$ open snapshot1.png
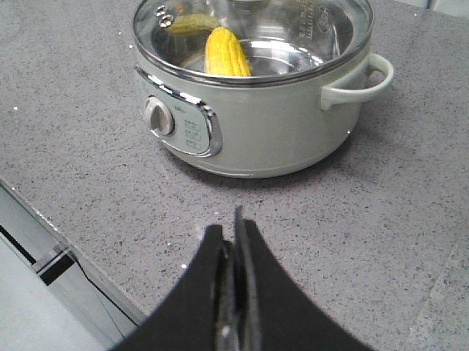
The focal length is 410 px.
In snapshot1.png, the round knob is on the left.
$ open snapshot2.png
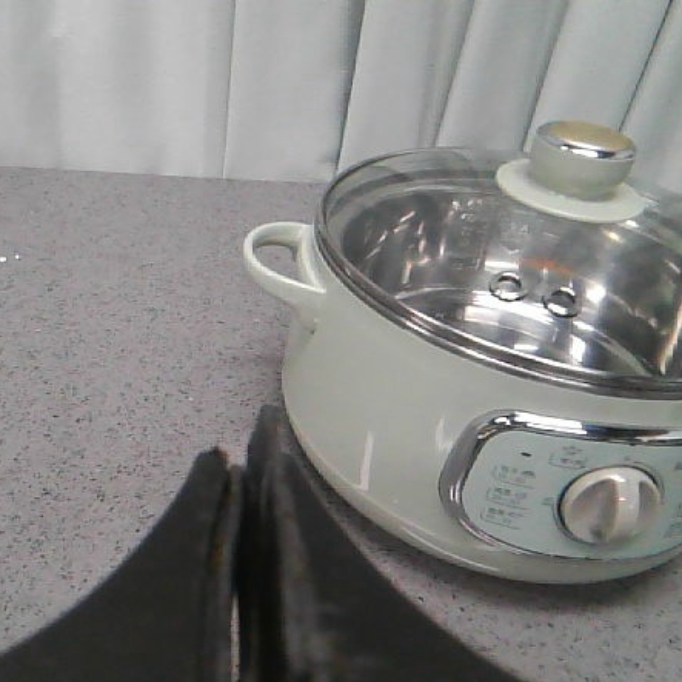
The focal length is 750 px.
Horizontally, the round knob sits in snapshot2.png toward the right.
